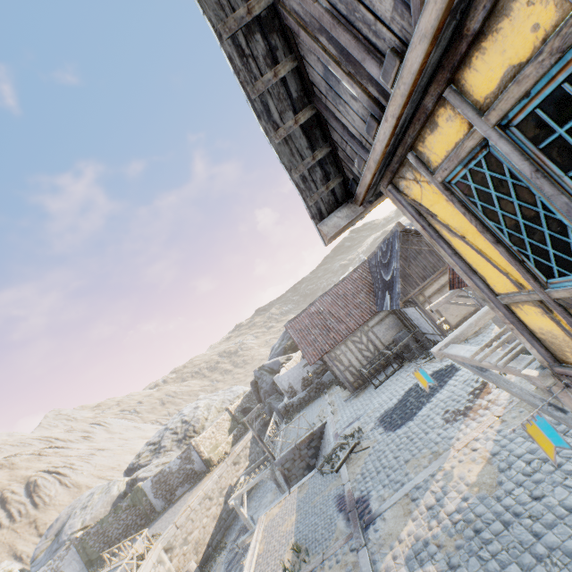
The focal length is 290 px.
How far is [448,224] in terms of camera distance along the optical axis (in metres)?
3.08

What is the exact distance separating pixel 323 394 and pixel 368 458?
1246 cm

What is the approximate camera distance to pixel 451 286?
9703mm

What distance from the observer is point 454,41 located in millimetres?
1770

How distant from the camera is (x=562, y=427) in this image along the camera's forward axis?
6.13 meters

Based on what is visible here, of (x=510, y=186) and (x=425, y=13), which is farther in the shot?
(x=510, y=186)

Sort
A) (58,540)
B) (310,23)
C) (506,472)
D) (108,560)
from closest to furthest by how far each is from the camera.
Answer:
(310,23) < (506,472) < (108,560) < (58,540)

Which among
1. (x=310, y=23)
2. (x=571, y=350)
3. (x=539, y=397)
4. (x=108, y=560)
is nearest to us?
(x=310, y=23)

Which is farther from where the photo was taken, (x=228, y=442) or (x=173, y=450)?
(x=173, y=450)

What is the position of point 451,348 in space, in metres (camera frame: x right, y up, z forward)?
(3.45, -1.29, 5.95)

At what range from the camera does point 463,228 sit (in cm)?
293

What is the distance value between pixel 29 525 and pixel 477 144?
66272 mm

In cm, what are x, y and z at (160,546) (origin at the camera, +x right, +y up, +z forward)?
(-810, -1680, 1844)

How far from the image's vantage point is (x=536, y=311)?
2.84 m

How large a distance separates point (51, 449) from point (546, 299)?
8671 centimetres

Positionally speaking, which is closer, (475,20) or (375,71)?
(475,20)

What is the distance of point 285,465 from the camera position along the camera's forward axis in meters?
16.8

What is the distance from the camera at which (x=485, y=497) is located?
5.97 m

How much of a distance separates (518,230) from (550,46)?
1.34 metres

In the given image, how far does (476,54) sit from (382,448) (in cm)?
1133

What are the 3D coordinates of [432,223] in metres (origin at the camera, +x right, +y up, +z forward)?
(1.70, 0.72, 3.33)

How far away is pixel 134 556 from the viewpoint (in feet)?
54.4

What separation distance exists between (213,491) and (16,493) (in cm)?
4811
